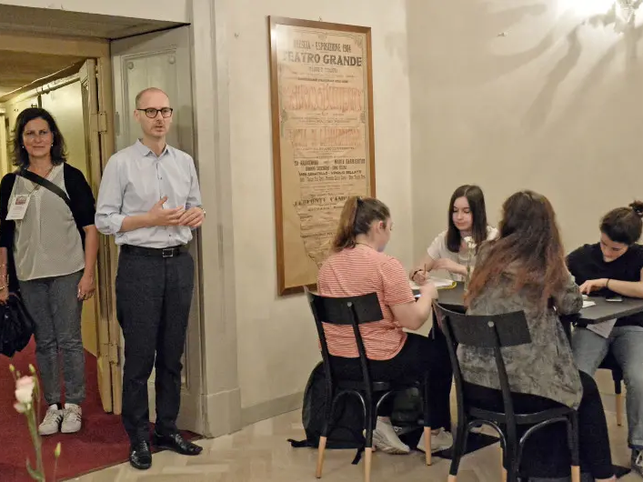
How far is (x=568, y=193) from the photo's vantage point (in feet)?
14.7

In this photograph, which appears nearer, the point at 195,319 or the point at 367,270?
the point at 367,270

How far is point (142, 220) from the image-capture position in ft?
12.0

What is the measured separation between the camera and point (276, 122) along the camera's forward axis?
178 inches

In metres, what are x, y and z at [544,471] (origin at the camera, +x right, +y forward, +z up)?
(0.79, 2.89, -0.82)

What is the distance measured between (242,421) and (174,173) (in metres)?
1.41

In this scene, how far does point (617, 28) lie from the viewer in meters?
4.21

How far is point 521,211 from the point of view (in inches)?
113

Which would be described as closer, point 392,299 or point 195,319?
point 392,299

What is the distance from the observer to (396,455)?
3819mm

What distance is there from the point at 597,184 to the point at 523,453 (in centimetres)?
196

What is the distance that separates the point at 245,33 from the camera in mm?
4363

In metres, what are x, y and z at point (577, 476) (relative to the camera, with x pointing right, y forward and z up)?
(0.88, 2.81, -0.81)

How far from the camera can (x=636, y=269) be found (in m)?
3.64

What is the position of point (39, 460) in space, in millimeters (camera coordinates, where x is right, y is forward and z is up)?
(-409, 1188, -319)

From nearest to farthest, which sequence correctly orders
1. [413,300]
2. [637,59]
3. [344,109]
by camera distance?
1. [413,300]
2. [637,59]
3. [344,109]

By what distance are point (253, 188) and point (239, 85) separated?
0.55m

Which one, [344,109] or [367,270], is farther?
[344,109]

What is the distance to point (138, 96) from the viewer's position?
3.76m

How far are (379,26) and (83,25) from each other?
192cm

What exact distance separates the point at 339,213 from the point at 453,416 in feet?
4.45

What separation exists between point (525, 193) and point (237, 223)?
1.88m

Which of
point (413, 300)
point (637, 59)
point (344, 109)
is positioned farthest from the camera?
point (344, 109)
